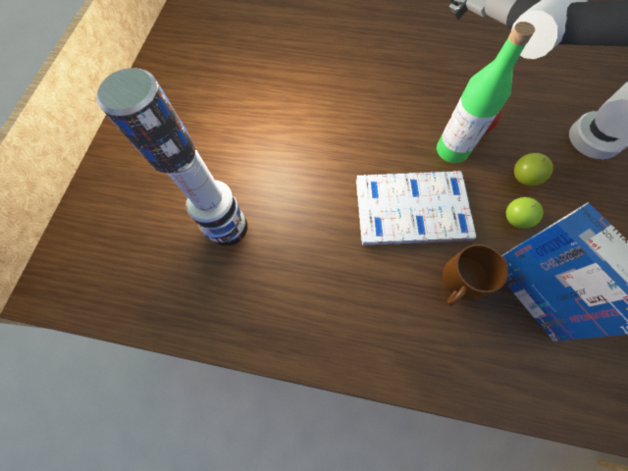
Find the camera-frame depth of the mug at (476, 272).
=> 66.3 cm
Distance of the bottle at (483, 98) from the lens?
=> 58.7 cm
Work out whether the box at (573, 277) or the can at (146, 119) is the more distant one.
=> The box
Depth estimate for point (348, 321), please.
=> 64.1 cm
